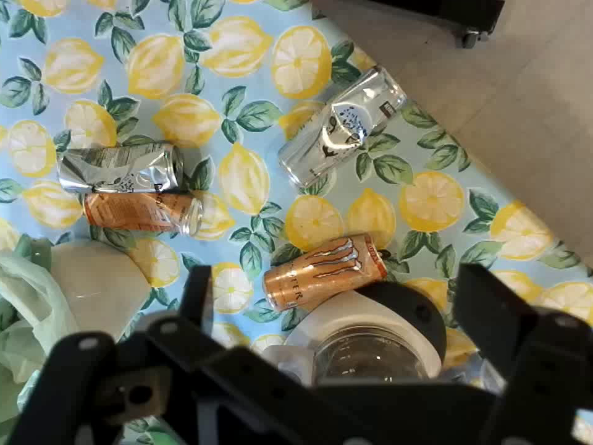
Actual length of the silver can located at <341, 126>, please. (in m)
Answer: 0.151 m.
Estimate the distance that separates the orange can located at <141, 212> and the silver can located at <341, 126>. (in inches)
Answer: 11.1 in.
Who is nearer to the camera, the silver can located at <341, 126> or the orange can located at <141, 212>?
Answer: The silver can.
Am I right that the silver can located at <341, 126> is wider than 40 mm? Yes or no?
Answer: Yes.
